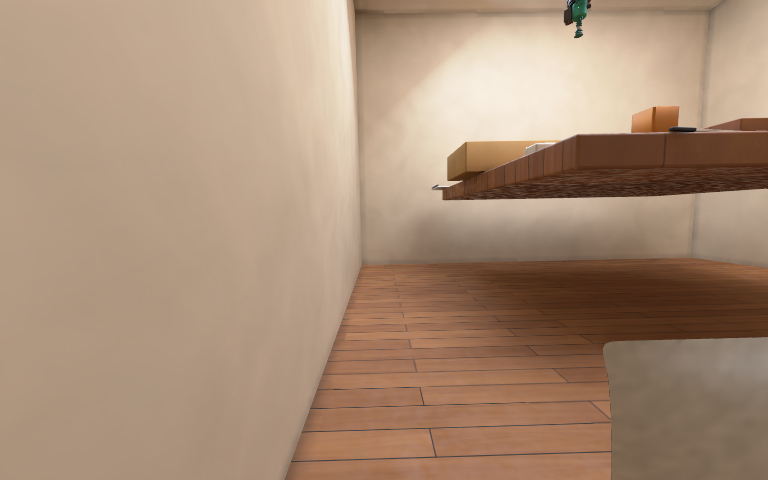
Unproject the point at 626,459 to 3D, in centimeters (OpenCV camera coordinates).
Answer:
(23.0, 20.9, 26.9)

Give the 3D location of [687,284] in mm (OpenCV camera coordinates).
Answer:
(2026, 297, 1890)

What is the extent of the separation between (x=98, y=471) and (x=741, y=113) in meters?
4.255

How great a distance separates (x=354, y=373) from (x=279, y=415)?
1.330ft

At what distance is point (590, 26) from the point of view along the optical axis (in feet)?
8.907

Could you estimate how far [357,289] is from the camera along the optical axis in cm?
193.2

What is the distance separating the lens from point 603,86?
276.6 cm

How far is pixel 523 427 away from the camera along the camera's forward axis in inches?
26.13

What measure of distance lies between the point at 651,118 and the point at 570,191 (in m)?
0.891

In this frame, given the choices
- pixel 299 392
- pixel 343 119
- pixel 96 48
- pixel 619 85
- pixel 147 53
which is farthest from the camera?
pixel 619 85

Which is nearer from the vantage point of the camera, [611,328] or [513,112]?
[611,328]

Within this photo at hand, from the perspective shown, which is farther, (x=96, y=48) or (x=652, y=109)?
(x=652, y=109)

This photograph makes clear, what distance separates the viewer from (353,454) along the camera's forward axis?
1.963 feet

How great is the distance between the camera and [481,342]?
1.104 metres

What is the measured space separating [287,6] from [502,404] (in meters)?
1.091

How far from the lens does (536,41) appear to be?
2.720 metres

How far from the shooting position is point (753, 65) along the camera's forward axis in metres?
2.409

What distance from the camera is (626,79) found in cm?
276.3

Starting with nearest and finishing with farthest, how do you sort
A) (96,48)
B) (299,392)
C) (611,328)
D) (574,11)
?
(96,48), (299,392), (574,11), (611,328)

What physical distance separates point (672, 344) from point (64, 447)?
47.5 centimetres

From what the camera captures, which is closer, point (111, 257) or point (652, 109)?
point (111, 257)

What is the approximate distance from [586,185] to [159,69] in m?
1.557

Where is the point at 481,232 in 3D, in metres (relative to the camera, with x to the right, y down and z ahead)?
(0.990, -0.076, 2.873)
